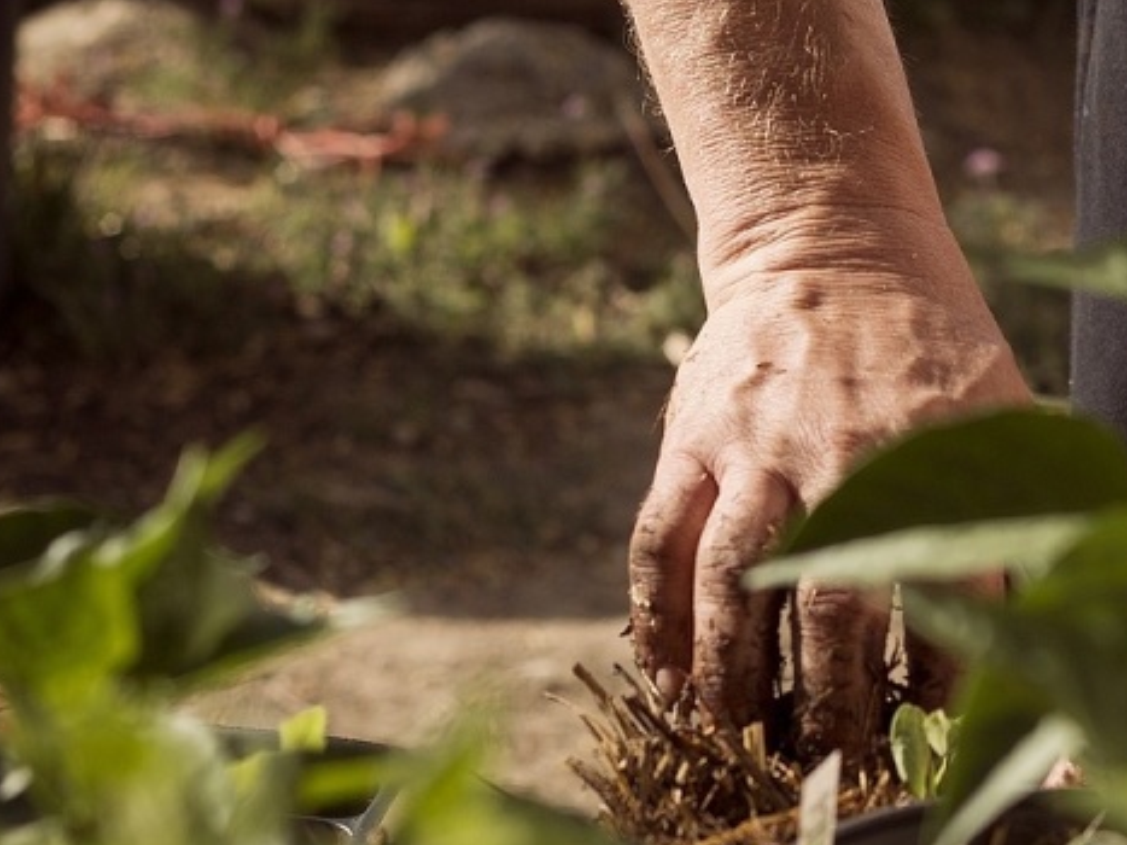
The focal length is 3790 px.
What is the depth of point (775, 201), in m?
1.302
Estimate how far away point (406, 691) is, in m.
2.109
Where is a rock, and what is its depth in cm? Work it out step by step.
Position in the image: (515, 90)
Endpoints: (375, 83), (643, 95)
Size in pixels = √((643 - 375)² + (95 - 83)²) = 268 px
Physical size ≈ 19.7 cm
Distance = focal length · physical size / size in pixels = 3790 · 19.7 / 268 = 278.6 cm
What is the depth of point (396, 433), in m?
2.381
